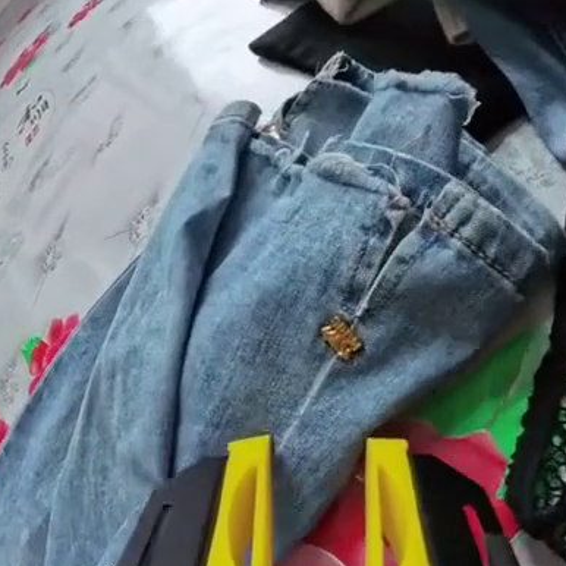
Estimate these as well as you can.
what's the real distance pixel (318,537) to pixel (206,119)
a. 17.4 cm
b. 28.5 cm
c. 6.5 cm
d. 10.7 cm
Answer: b.
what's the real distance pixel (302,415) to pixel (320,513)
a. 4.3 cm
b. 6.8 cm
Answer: a.
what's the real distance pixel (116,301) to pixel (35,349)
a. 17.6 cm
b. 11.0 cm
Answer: b.
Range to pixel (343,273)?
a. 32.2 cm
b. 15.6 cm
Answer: b.
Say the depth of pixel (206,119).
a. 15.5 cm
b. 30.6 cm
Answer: b.
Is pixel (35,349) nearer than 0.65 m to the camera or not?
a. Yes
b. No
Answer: a.
